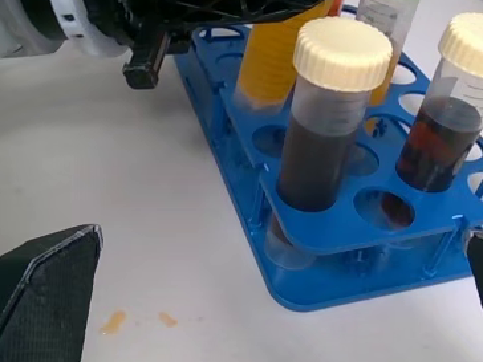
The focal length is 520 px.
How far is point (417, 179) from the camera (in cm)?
24.1
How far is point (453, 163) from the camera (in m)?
0.23
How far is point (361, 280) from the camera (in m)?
0.25
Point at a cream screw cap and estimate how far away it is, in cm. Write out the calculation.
Location: (343, 55)
Opposite edges: (297, 41), (387, 68)
Size in pixels = sqrt((387 - 297)^2 + (68 - 41)^2) = 94 px
Actual size: about 3.3 cm
Depth = focal length * actual size / size in pixels = 520 * 3.3 / 94 = 18.3 cm
